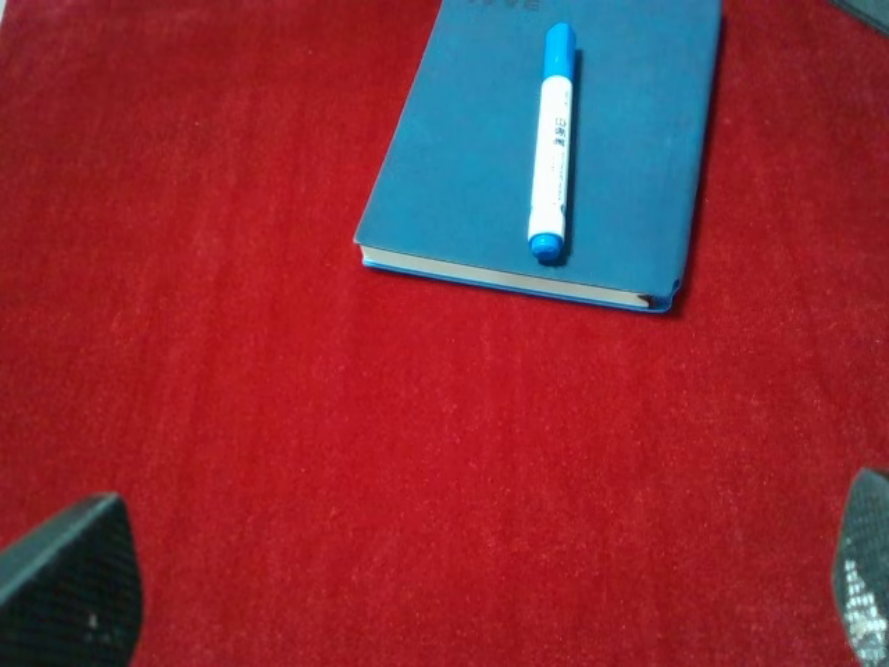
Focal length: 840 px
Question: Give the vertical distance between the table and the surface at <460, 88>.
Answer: About 1.9 cm.

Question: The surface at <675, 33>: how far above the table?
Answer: About 1.6 cm.

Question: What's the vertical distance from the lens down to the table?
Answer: About 34.2 cm.

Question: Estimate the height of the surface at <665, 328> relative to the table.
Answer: About 0.0 cm.

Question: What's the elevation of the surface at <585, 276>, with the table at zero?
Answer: About 1.6 cm.

